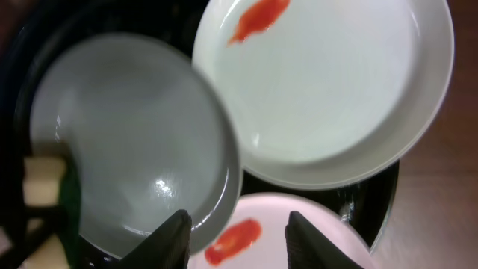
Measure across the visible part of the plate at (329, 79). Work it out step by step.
True size ≈ 16.6 cm
Edges: (219, 94), (444, 94)
Size in pixels = 444 − 219 = 225 px
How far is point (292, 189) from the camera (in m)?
0.22
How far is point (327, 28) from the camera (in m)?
0.19
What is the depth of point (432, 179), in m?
0.23
